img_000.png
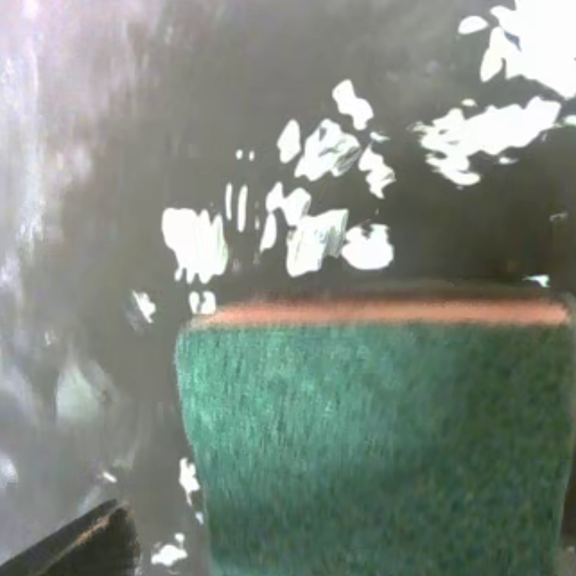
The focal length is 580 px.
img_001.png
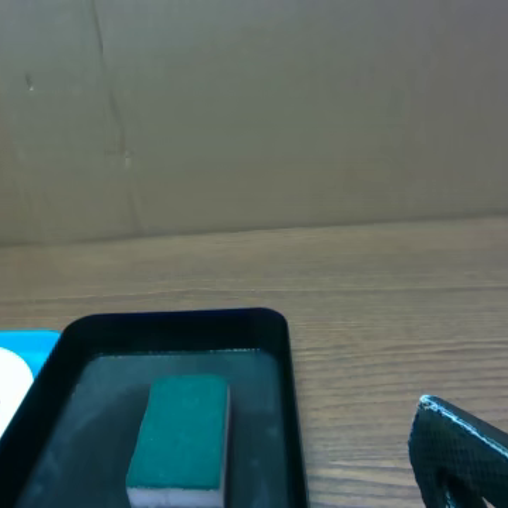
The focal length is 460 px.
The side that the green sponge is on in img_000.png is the right.
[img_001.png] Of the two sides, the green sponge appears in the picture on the left.
